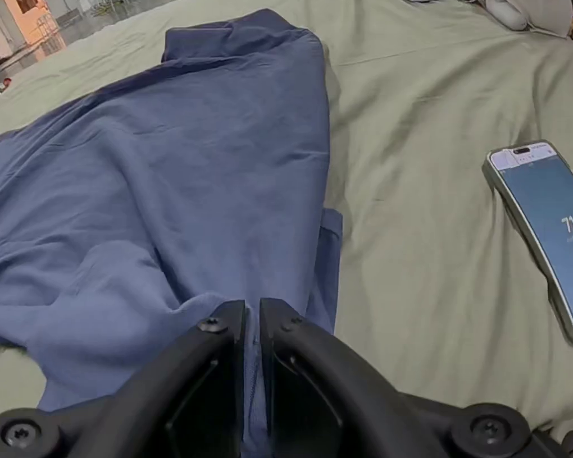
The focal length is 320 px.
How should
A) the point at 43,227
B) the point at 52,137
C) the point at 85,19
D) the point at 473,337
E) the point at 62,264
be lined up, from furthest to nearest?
the point at 85,19, the point at 52,137, the point at 43,227, the point at 62,264, the point at 473,337

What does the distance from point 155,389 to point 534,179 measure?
0.842 ft

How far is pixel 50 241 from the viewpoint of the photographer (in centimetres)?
25.4

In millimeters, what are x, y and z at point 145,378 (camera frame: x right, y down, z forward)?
(-32, 37, 67)

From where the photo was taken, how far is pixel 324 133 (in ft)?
0.842

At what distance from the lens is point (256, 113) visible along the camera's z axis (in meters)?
0.302

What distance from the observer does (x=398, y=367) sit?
0.159 meters

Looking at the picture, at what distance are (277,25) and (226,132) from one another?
0.231m

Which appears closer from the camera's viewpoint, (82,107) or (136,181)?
(136,181)

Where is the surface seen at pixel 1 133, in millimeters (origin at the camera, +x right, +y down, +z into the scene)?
(-574, -163, 450)

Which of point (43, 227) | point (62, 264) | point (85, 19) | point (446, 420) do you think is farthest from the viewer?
point (85, 19)

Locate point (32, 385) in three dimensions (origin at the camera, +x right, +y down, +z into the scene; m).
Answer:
(-0.183, 0.131, 0.175)

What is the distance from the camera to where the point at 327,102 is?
282 millimetres

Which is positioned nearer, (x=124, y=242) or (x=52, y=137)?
(x=124, y=242)

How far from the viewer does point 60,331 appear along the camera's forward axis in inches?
6.40

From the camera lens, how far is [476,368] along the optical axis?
5.79 inches

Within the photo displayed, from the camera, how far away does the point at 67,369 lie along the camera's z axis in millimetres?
155

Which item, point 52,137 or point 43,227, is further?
point 52,137

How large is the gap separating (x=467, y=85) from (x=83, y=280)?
1.279 ft

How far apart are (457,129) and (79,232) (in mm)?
351

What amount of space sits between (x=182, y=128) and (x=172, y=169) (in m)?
0.066

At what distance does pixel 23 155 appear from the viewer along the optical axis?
1.227ft

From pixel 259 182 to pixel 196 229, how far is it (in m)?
0.062
